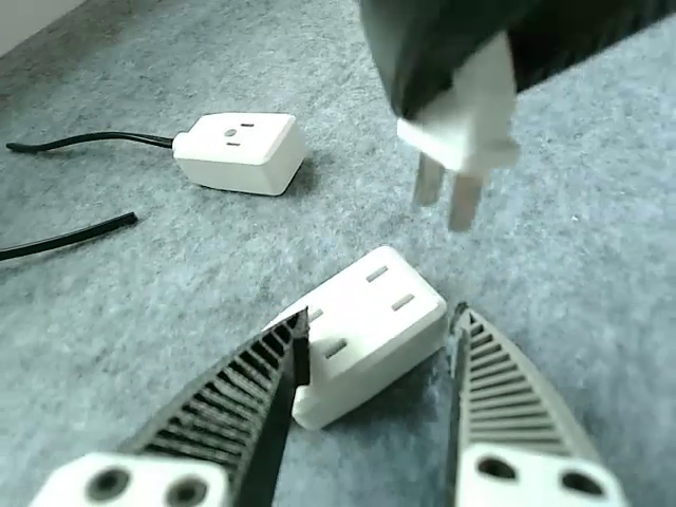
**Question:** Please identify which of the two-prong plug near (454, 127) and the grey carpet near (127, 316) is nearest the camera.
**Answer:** two-prong plug

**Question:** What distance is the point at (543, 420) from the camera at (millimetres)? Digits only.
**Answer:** 82

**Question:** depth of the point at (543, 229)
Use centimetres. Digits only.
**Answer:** 15.3

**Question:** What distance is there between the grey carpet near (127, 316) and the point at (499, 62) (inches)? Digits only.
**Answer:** 5.6

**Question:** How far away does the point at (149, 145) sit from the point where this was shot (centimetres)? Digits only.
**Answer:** 23.6

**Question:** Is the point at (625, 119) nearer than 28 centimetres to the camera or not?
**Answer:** yes

